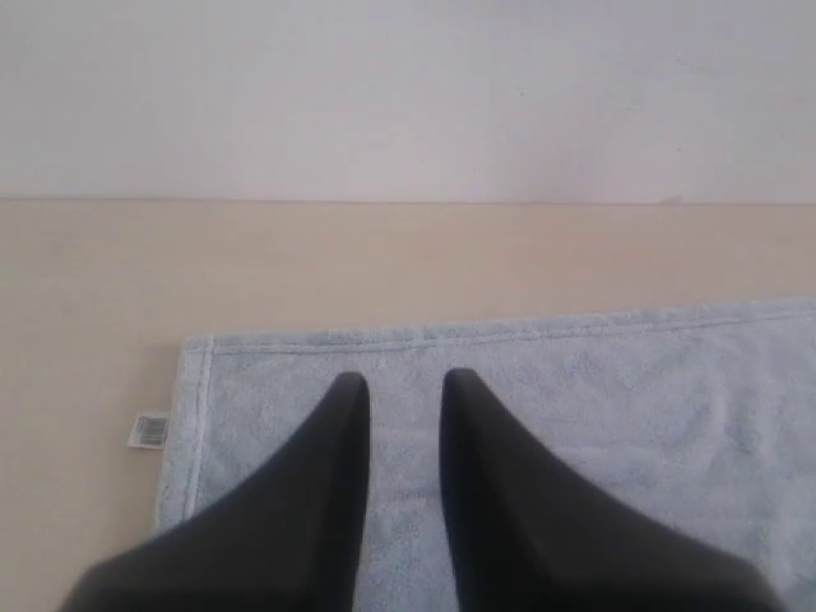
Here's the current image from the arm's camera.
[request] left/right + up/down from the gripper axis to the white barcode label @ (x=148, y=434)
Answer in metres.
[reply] 0.16 m left and 0.16 m down
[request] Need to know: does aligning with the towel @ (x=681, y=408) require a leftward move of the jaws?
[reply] no
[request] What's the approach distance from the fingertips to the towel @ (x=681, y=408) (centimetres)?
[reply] about 28 cm
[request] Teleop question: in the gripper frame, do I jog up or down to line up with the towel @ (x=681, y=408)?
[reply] down
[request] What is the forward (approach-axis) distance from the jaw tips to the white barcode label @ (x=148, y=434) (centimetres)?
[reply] about 24 cm
